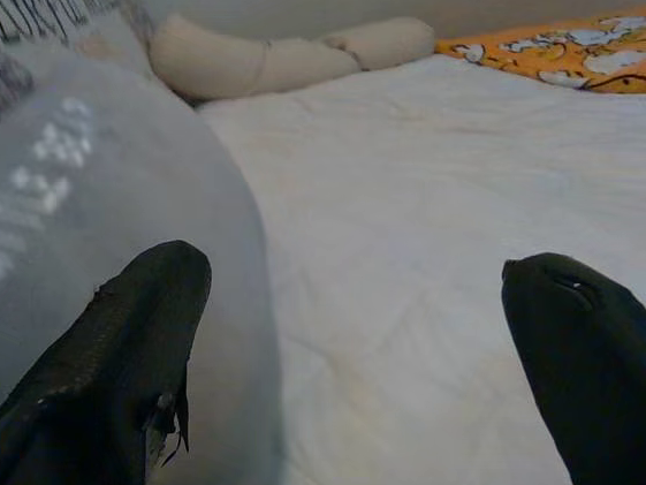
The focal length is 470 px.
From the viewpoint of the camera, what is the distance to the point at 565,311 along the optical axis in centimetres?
8.0

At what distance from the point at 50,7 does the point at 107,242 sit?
0.524 meters

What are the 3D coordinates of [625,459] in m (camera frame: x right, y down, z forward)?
(0.042, 0.030, 0.065)

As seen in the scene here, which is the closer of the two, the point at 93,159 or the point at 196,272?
the point at 196,272

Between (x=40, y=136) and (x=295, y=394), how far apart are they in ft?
0.745

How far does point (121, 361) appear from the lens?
0.063m

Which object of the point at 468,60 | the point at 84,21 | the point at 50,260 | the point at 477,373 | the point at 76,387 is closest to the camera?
the point at 76,387

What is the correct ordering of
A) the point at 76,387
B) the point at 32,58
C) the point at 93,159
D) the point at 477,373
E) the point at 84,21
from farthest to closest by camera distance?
the point at 84,21 > the point at 32,58 > the point at 477,373 > the point at 93,159 > the point at 76,387

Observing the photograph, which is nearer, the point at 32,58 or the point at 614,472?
the point at 614,472

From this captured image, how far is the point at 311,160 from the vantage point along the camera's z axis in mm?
731

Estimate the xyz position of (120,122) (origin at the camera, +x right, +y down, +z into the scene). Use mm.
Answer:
(-120, -71, 275)

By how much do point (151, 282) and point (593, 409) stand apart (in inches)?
2.87

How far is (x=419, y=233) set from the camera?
502mm

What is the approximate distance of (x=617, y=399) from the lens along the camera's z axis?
68mm

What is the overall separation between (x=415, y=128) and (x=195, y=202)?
604 millimetres

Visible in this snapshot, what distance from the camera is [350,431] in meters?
0.305

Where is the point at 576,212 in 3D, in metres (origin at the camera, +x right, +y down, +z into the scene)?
(0.272, -0.032, 0.506)

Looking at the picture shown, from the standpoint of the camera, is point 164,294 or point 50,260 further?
point 50,260

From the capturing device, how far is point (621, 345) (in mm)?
68

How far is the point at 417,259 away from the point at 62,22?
526mm

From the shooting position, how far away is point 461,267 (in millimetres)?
440

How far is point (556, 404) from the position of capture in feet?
0.264

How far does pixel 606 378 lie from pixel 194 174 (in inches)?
10.70
